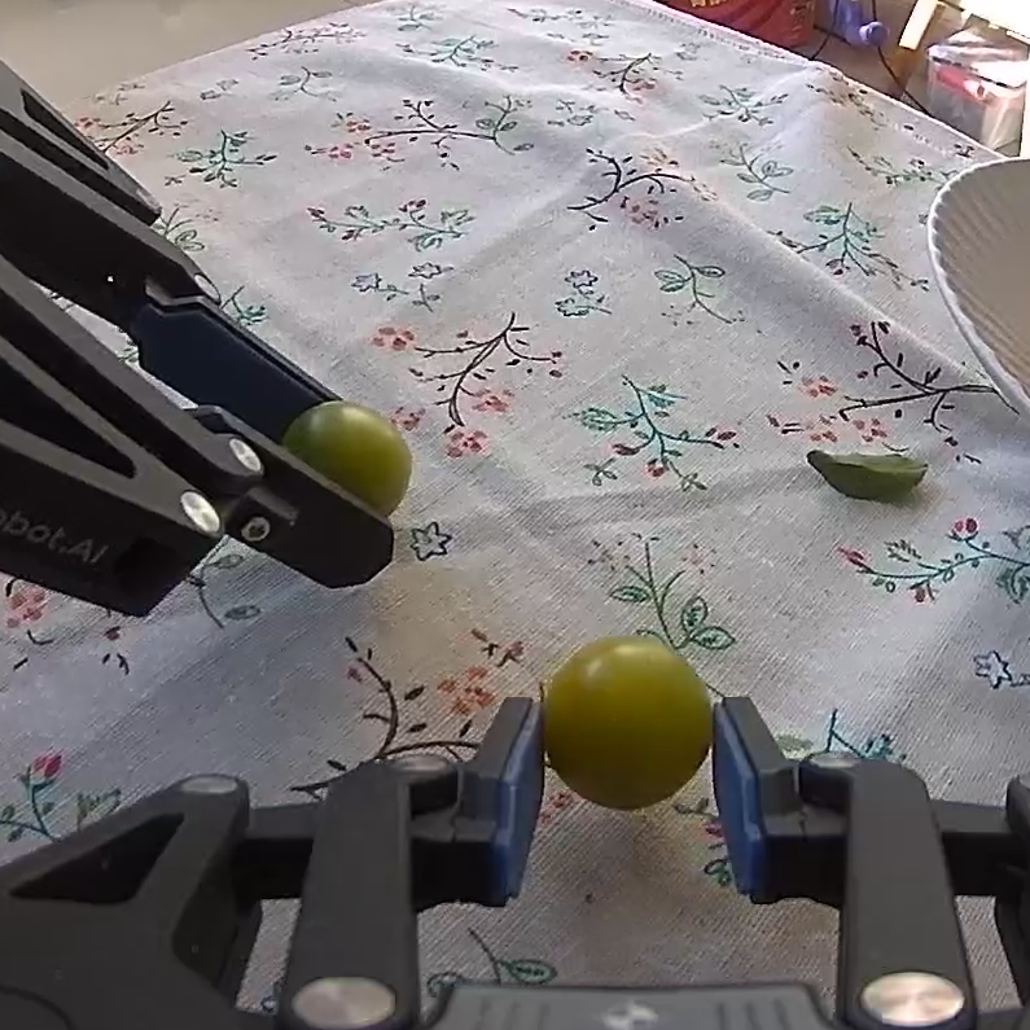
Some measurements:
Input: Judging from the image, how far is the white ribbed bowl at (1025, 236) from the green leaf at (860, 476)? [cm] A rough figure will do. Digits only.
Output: 10
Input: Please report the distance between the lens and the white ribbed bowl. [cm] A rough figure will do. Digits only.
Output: 27
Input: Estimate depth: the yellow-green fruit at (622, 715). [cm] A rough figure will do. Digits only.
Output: 14
